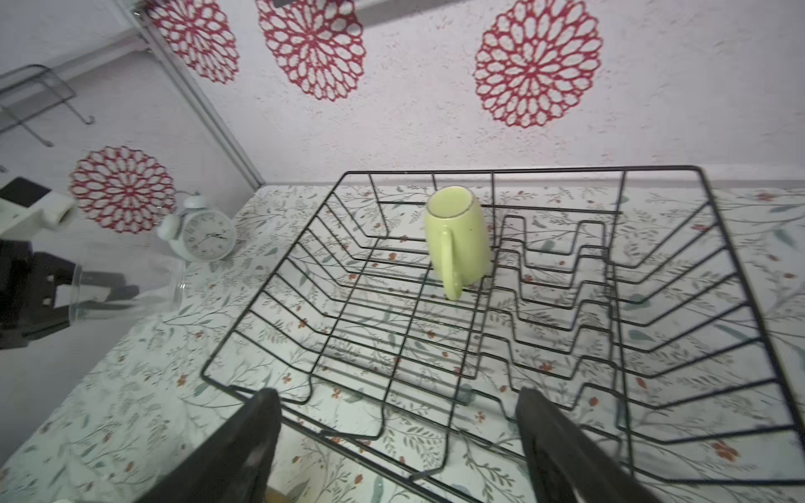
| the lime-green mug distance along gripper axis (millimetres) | 243 |
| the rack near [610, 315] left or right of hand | right |
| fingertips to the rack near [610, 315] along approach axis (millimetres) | 200 |
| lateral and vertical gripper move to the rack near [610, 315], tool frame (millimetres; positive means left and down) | -245, 126 |
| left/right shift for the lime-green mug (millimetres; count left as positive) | -66 |
